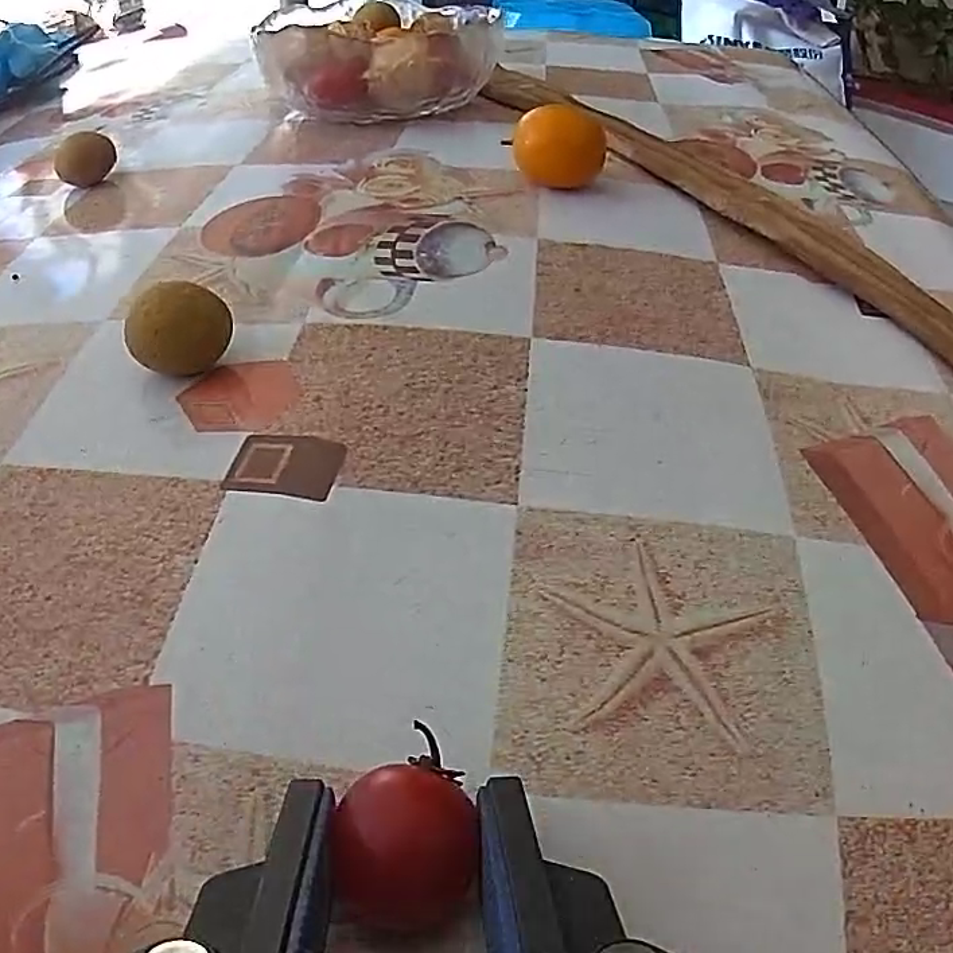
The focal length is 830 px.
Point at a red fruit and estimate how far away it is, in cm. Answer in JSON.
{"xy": [409, 828], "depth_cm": 10.8}
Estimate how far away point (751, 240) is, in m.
0.264
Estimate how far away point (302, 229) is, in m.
0.267
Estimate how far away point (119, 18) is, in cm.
100.1
